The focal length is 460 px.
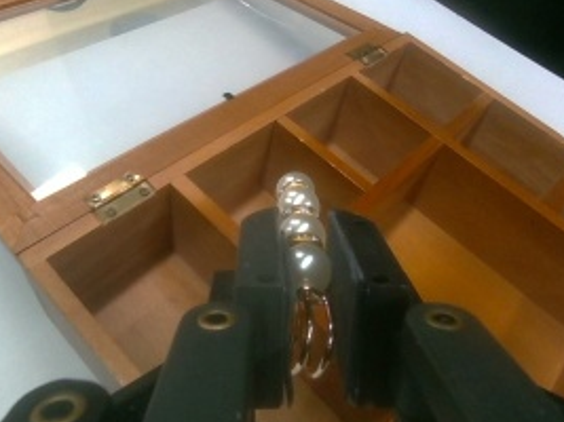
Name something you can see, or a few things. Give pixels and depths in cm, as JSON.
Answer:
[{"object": "pearl ornament", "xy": [294, 235], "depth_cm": 9.8}]

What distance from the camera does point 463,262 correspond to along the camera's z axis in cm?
26.1

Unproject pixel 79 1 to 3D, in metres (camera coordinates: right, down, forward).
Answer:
(-0.132, -0.137, 0.294)

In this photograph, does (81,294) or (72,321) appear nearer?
(72,321)

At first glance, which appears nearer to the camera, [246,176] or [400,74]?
[246,176]

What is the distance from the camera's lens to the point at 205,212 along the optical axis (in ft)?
0.596

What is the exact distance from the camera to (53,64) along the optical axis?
0.275 metres

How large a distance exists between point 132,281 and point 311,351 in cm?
14.0

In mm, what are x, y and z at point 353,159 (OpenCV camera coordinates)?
(44, -32, 287)

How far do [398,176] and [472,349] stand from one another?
0.523 ft

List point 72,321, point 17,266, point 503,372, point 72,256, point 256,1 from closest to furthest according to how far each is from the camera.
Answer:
point 503,372
point 72,321
point 72,256
point 17,266
point 256,1

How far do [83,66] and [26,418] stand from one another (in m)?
0.272

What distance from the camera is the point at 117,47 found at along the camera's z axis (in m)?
0.298

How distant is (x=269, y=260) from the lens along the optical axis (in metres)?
0.085

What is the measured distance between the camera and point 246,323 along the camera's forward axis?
0.230 feet

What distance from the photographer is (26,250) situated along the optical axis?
15.5 cm

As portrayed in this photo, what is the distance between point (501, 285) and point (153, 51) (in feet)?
0.851

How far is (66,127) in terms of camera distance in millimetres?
251
